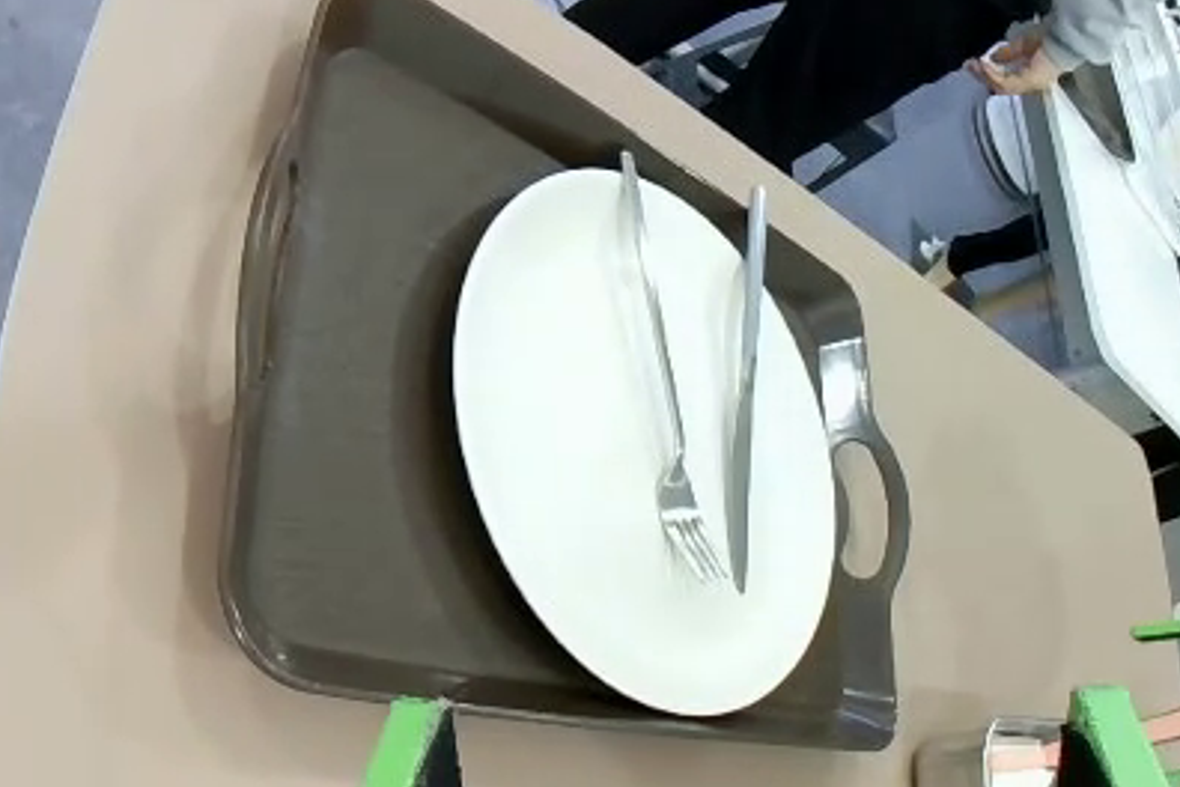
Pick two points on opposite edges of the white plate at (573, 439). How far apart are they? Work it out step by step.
Physical size ~ 25.1 cm
Edge pixels: (555, 178), (732, 710)
Size in pixels = sqrt((732 - 555)**2 + (710 - 178)**2) = 561 px
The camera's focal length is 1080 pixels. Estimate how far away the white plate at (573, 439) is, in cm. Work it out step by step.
Depth = focal length * physical size / size in pixels = 1080 * 25.1 / 561 = 48.3 cm
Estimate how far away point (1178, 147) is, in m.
1.776
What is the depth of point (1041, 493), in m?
0.923
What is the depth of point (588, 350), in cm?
47.4
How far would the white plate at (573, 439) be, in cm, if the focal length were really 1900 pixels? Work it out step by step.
Depth = focal length * physical size / size in pixels = 1900 * 25.1 / 561 = 85.0 cm
